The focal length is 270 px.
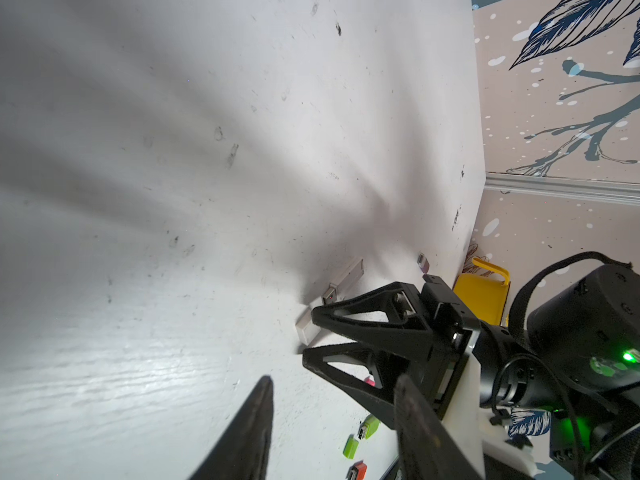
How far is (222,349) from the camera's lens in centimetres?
14.9

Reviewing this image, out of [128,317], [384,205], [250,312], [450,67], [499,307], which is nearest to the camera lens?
[128,317]

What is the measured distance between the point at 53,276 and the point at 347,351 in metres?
0.182

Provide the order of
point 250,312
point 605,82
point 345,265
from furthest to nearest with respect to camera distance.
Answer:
1. point 605,82
2. point 345,265
3. point 250,312

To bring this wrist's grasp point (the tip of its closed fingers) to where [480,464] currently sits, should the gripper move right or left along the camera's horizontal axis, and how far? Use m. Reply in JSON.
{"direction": "right", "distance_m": 0.065}

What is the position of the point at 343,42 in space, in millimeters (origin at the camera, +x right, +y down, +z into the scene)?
(16, -121, 173)

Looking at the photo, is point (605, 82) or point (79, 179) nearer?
point (79, 179)

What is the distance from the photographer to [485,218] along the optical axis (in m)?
0.849

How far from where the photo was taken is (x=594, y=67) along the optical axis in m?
0.438

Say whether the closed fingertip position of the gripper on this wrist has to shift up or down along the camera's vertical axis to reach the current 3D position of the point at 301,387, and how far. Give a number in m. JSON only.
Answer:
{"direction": "down", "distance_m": 0.062}

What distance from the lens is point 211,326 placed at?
0.141 meters

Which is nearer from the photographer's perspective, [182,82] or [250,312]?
[182,82]

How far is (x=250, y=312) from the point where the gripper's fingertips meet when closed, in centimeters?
7.8

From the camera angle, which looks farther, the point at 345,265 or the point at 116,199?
the point at 345,265

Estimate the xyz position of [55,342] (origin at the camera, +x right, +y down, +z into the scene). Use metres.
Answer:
(-0.087, 0.032, 0.094)

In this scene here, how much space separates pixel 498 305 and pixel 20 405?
757mm

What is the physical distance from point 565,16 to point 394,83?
38.6cm

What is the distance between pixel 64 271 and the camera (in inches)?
3.62

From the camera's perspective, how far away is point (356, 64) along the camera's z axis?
189 millimetres

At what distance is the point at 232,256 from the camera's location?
0.142 meters

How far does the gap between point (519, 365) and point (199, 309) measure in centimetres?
21.6

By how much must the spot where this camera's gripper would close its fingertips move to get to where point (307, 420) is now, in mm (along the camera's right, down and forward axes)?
(-15, 98, 142)

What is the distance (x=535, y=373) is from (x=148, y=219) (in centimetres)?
25.6

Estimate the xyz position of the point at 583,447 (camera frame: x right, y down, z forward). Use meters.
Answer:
(0.181, 0.133, 0.178)

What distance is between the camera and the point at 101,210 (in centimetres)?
9.6

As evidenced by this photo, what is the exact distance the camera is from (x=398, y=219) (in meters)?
0.310

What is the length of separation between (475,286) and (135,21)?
0.769 meters
